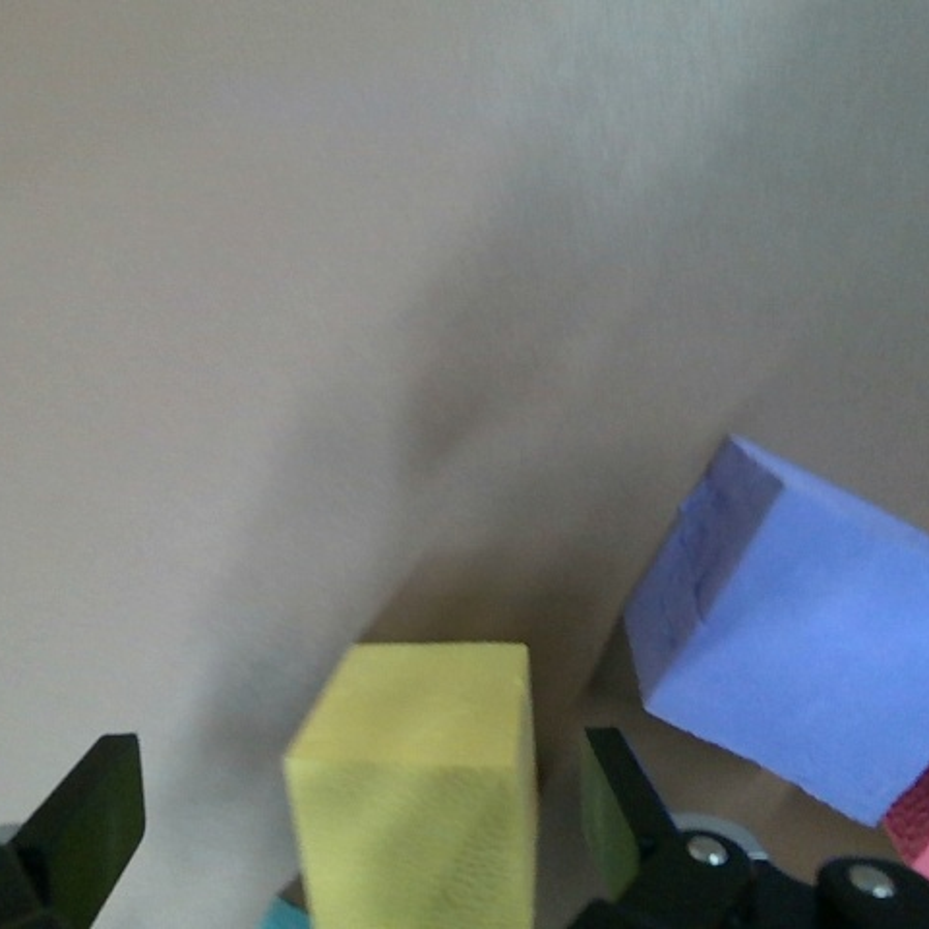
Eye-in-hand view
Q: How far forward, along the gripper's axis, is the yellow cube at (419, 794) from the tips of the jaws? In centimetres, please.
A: 1.9 cm
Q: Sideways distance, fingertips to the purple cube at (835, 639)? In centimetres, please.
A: 10.2 cm right
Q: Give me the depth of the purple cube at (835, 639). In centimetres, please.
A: 16.1 cm
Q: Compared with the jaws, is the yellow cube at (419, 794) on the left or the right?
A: Right
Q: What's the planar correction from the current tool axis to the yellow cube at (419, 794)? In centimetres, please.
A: 1.2 cm right, then 2.4 cm down
